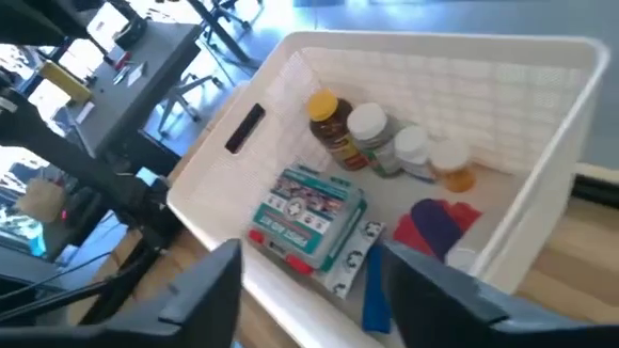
Shift the hand to face the blue tube seen at x=374, y=304: how much over and up or down? (in millimetres)
right: 100 mm and down: 223 mm
Would a 500 mm advance of the TCP along its approach vector fall short of the yellow cap seen at x=322, y=105?
no
fingertips to the blue tube seen at x=374, y=304, forward component along the approach axis only? (in millimetres)
approximately 255 mm
Moving forward 200 mm along where it's aimed, does the hand stay short of the purple tube seen at x=429, y=223?
yes
You're trying to reach the purple tube seen at x=429, y=223. Move left or right?
right
